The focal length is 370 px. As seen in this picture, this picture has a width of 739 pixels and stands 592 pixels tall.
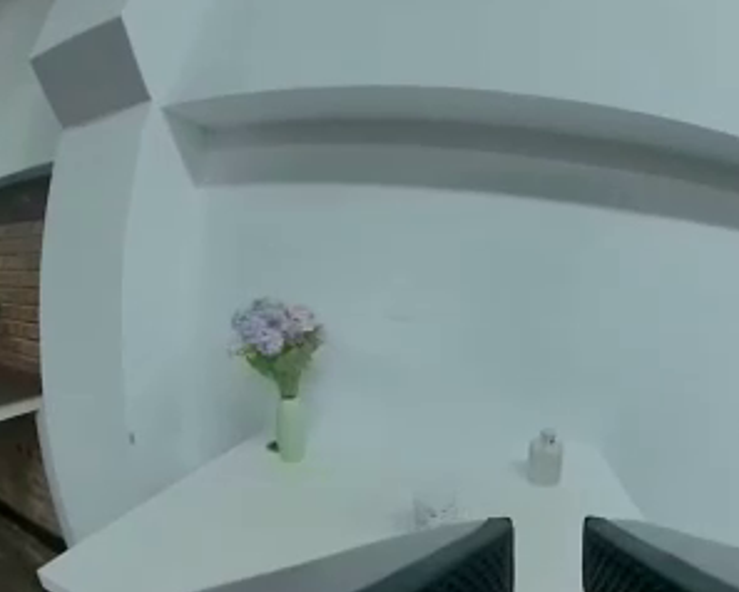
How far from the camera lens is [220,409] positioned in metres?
1.032

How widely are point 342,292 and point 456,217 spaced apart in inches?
12.12

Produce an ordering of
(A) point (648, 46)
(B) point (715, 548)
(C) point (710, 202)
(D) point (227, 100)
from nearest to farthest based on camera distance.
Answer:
(B) point (715, 548), (A) point (648, 46), (C) point (710, 202), (D) point (227, 100)

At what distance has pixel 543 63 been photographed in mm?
608

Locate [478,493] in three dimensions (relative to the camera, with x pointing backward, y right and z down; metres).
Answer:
(-0.601, 0.171, 0.354)

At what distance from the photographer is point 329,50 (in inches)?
30.07

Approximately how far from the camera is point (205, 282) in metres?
1.047

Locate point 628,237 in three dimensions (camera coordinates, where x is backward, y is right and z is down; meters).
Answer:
(-0.682, 0.544, -0.145)

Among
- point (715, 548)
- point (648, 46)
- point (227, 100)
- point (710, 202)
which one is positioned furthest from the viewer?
point (227, 100)

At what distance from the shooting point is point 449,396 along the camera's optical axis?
817 millimetres

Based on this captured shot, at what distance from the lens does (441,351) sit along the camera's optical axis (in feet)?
2.703

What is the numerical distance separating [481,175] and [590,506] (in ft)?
2.348

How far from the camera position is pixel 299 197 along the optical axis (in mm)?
952

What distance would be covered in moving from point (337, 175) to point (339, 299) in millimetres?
287

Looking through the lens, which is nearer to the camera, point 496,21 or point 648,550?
point 648,550

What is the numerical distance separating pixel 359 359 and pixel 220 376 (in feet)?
1.300

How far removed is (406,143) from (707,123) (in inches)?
25.50

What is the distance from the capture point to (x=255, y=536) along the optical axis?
52.4 centimetres

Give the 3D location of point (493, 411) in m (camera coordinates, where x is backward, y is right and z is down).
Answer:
(-0.781, 0.261, 0.259)

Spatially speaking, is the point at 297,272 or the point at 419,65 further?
the point at 297,272

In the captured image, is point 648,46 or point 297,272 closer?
point 648,46

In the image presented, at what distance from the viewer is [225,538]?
517 millimetres

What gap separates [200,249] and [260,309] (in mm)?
432
